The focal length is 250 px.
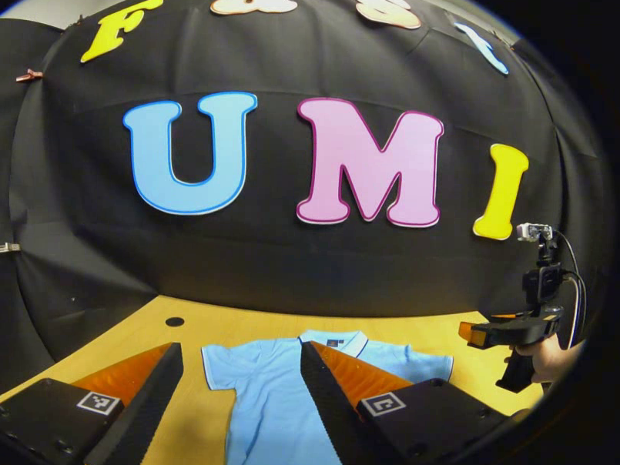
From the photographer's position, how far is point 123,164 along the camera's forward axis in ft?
1.495

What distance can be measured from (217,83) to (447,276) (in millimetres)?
810

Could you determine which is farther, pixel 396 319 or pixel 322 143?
pixel 396 319

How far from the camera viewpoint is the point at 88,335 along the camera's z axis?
460 mm

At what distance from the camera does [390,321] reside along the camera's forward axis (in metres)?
0.640

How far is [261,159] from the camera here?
492 mm

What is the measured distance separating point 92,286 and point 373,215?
79.8 centimetres

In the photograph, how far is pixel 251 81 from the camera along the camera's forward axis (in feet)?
1.445

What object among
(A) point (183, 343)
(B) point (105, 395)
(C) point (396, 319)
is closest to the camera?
(B) point (105, 395)

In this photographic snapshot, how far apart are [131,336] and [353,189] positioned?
632 millimetres

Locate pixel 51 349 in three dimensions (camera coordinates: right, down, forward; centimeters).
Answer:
(-77.6, 44.6, 35.5)

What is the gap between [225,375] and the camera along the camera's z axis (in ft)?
1.224

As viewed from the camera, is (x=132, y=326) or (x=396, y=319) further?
(x=396, y=319)

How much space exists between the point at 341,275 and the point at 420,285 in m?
0.241

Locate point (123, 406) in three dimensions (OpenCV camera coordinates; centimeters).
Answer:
(-6.3, 7.7, 5.0)

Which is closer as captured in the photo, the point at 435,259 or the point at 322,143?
the point at 322,143

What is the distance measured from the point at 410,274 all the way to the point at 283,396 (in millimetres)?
452

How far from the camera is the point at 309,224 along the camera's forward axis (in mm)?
551

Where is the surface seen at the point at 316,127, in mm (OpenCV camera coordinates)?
(27, -249, 479)

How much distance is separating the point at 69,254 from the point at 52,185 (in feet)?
0.820

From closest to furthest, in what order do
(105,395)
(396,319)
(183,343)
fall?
1. (105,395)
2. (183,343)
3. (396,319)

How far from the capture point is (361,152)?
19.68 inches

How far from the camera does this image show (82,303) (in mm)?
465
